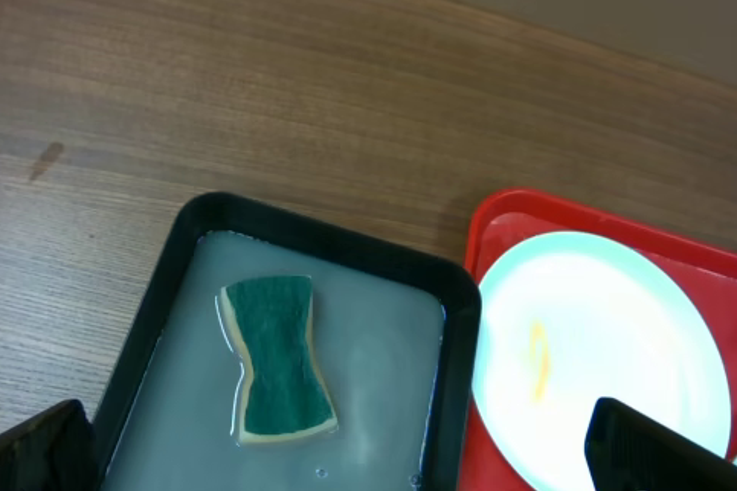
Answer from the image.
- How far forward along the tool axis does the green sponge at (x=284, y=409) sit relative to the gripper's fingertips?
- ~0.130 m.
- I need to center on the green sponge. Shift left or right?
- Left.
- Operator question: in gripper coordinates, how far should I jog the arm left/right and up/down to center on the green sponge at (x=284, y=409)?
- Left by 0.030 m; down by 0.120 m.
